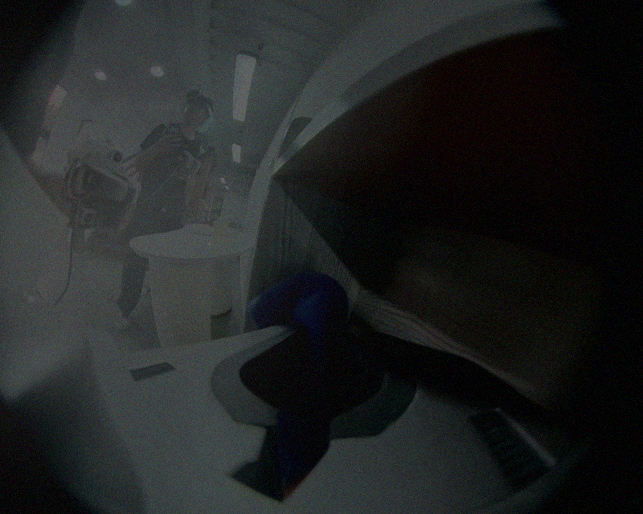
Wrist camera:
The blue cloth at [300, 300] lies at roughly 11.1 cm from the camera.
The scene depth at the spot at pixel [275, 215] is 12.2 cm.
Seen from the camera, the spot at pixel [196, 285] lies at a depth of 54.1 cm.
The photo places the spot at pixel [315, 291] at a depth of 11.2 cm.
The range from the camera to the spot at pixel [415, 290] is 12.6 cm.
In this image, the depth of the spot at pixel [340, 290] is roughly 11.6 cm.
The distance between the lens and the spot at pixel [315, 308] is 10.6 cm.
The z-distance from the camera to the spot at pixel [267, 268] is 12.9 cm.
